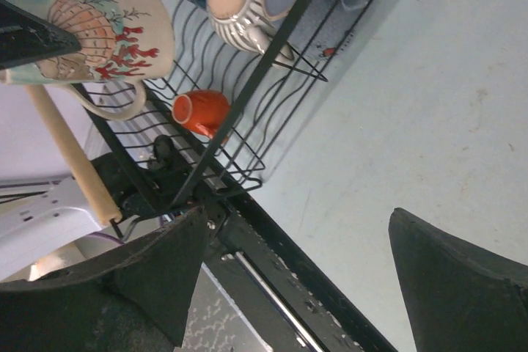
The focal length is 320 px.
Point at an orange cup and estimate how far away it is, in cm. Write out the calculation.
Pixel: (200, 109)
Opposite edges: (190, 129), (208, 90)
Apparent size = sqrt((208 - 190)^2 + (129 - 90)^2) = 43 px
Actual size ≈ 5.8 cm
Distance from the camera = focal length * actual size / apparent size = 320 * 5.8 / 43 = 43.2 cm
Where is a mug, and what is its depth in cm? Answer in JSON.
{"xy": [122, 29], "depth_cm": 28.8}
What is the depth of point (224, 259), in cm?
49.0
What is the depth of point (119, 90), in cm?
57.0
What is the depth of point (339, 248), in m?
0.388
